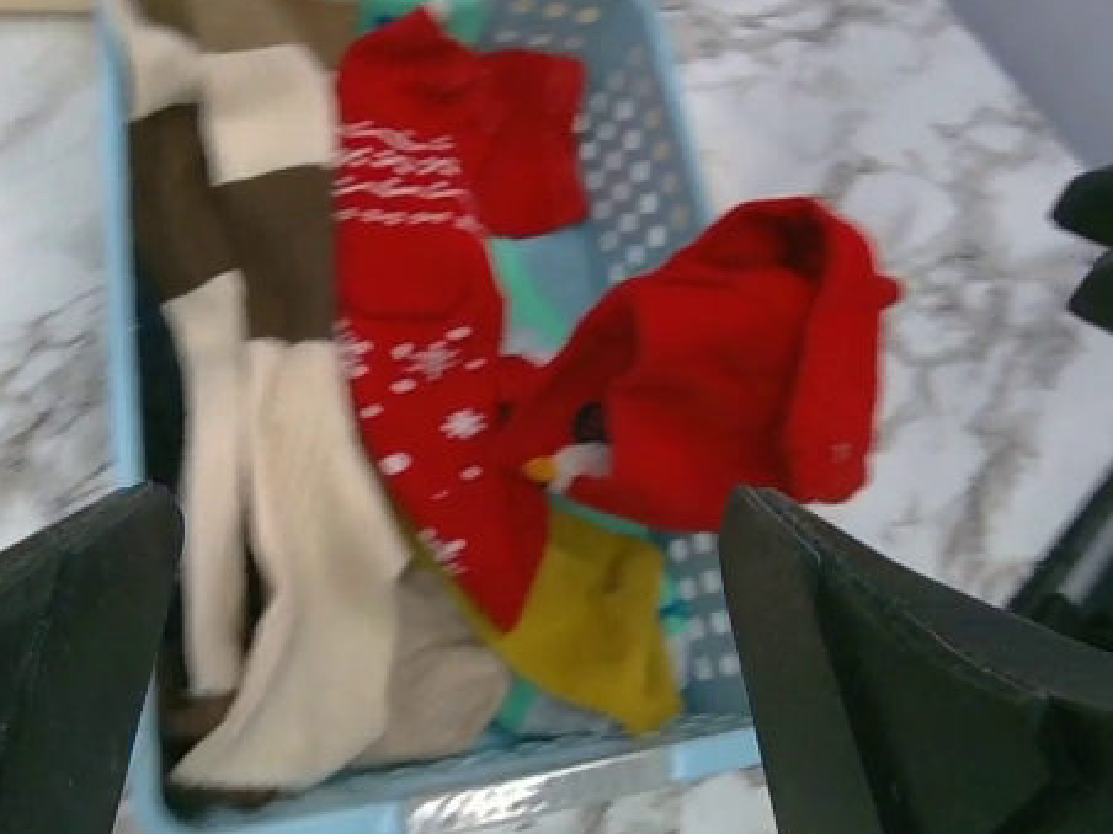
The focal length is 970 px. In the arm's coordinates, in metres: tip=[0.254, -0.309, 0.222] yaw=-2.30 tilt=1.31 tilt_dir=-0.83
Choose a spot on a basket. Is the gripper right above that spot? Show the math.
Basket: pixel (584, 13)
Spot straight below the gripper: (286, 648)
Gap right in the picture: about 0.096 m
Gap up in the picture: about 0.254 m
Picture right, in the arm's axes = (cos(yaw), sin(yaw)) = (cos(-2.30), sin(-2.30)) = (-0.666, -0.746)
Picture up, in the arm's axes = (-sin(yaw), cos(yaw)) = (0.746, -0.666)
Move = gap right * picture right + gap up * picture up = 0.096 * (-0.666, -0.746) + 0.254 * (0.746, -0.666) = (0.126, -0.241) m
Goal = tip + move = (0.254, -0.309) + (0.126, -0.241) = (0.380, -0.550) m
Distance to move = sqrt(0.126^2 + (-0.241)^2) = 0.272 m
Lined up (within 0.02 m)? 0.272 >= 0.02, so no
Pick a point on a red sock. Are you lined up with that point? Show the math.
Red sock: pixel (429, 104)
Spot straight below the gripper: (286, 648)
Gap right in the picture: about 0.038 m
Gap up in the picture: about 0.203 m
Picture right, in the arm's axes = (cos(yaw), sin(yaw)) = (cos(-2.30), sin(-2.30)) = (-0.666, -0.746)
Picture up, in the arm's axes = (-sin(yaw), cos(yaw)) = (0.746, -0.666)
Move = gap right * picture right + gap up * picture up = 0.038 * (-0.666, -0.746) + 0.203 * (0.746, -0.666) = (0.126, -0.164) m
Goal = tip + move = (0.254, -0.309) + (0.126, -0.164) = (0.380, -0.473) m
Distance to move = sqrt(0.126^2 + (-0.164)^2) = 0.207 m
Lined up (within 0.02 m)? 0.207 >= 0.02, so no
